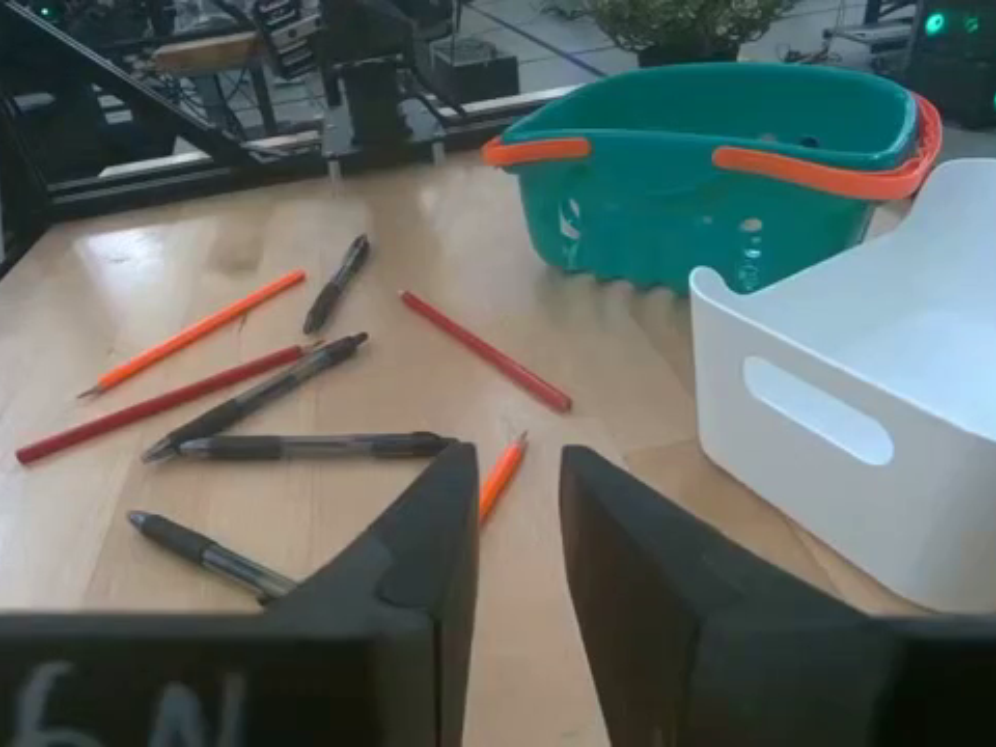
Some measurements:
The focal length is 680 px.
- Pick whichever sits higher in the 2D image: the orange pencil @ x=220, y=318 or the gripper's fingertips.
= the orange pencil @ x=220, y=318
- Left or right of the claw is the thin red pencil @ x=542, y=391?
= right
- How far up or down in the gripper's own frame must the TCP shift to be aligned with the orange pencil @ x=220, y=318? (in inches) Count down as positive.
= 2.7
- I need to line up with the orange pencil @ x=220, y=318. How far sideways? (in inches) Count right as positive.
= -6.8
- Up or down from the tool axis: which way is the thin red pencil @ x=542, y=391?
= down
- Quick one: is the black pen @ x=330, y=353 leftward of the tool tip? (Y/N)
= Y
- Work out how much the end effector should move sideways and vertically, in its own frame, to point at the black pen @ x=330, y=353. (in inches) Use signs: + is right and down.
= -3.4, 2.8
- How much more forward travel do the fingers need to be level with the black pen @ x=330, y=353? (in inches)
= 10.8
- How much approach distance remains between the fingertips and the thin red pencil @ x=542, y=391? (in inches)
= 8.7
